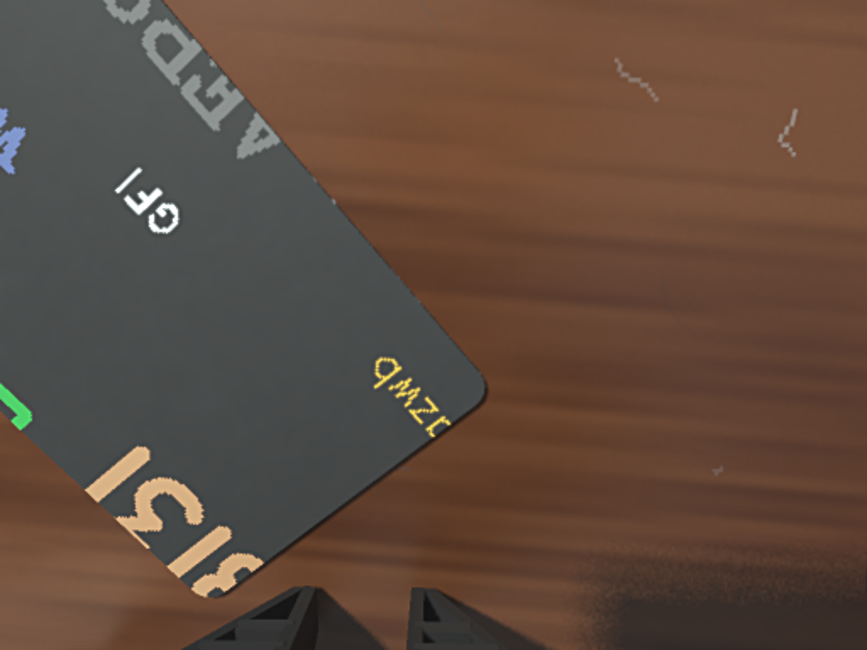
Please tell me the depth of the card at column 193, row 298 as seen from the camera. [centimeters]
=> 8.2 centimeters
Which way must you shift to be aligned with the card at column 193, row 298: left or right?
=> left
Where does the card at column 193, row 298 lie vertically with respect to the gripper's line of approach, according to the wrist camera? [centimeters]
=> up: 4.7 centimeters
